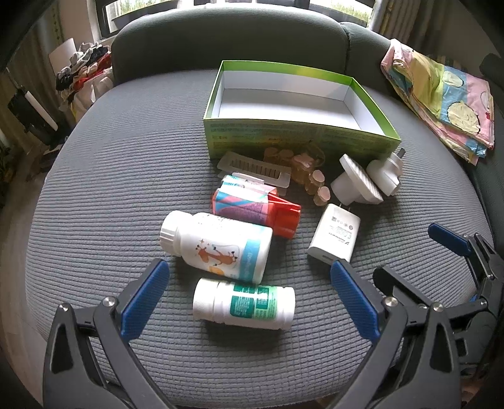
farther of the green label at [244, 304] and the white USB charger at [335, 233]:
white USB charger
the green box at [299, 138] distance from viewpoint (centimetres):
22
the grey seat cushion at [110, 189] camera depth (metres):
0.22
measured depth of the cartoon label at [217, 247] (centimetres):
14
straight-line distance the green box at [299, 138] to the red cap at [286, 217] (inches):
4
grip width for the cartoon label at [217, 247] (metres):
0.05
